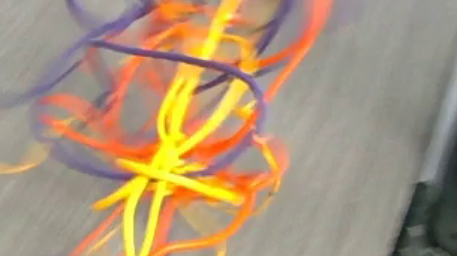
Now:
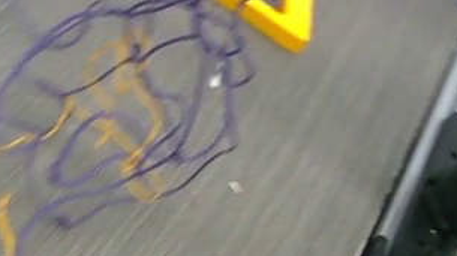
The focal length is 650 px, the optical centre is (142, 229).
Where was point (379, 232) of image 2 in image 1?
[421, 178]
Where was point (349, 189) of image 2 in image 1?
[388, 132]
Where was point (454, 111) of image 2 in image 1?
out of view
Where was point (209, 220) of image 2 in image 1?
hidden
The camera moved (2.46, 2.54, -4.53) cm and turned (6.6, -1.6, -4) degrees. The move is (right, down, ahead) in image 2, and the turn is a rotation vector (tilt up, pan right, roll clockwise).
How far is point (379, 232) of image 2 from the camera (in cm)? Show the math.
In image 1: (421, 178)
Lens distortion: small
Corrected for the turn = (421, 178) rotated by (-6.6, 1.6, 4) degrees = (443, 273)
Disparity in x = 443 - 379 = 64 px
Pixels from centre = 443 - 142 = 301 px
Depth = (focal length * move right - pixels from centre * move ahead) / disparity = (650 * 2.46 - 301 * (-4.53)) / 64 = (1599 - (-1363.53)) / 64 = 2962.53 / 64 = 46.3 cm
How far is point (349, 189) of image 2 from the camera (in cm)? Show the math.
In image 1: (388, 132)
Lens distortion: small
Corrected for the turn = (388, 132) rotated by (-6.6, 1.6, 4) degrees = (410, 225)
Disparity in x = 410 - 349 = 61 px
Pixels from centre = 410 - 142 = 268 px
Depth = (focal length * move right - pixels from centre * move ahead) / disparity = (650 * 2.46 - 268 * (-4.53)) / 61 = (1599 - (-1214.04)) / 61 = 2813.04 / 61 = 46.1 cm
